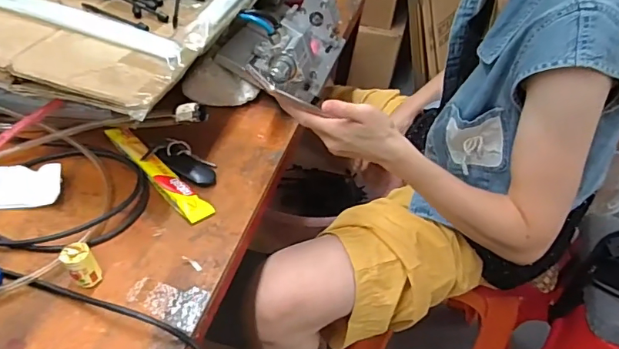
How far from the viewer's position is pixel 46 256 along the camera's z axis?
0.49m

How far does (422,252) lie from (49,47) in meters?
0.53

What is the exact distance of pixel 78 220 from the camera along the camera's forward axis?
1.742 feet

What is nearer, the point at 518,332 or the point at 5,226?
the point at 5,226

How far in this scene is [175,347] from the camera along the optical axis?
428 mm

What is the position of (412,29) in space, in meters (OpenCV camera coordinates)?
(0.471, -0.663, 2.242)

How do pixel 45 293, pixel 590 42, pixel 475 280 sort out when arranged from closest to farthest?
pixel 45 293 → pixel 590 42 → pixel 475 280

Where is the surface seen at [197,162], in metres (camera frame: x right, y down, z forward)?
(-0.140, -0.014, 0.612)

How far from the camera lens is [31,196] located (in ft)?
1.73

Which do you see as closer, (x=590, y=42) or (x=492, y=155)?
(x=590, y=42)

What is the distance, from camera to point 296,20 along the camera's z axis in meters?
0.90

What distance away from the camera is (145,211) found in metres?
0.55

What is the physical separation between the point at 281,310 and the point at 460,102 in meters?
0.37

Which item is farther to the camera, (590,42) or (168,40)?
(168,40)

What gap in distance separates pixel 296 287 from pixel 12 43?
423mm

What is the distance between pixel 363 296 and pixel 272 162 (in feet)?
0.71

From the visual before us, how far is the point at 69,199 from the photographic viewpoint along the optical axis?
0.55 meters

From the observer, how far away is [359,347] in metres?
1.12

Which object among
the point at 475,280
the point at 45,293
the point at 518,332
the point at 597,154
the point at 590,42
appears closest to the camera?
the point at 45,293

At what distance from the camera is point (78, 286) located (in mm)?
461

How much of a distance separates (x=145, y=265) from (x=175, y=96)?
0.961 ft

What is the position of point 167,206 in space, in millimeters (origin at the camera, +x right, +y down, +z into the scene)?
(-161, 36, 558)

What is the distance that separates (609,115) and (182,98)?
575 millimetres
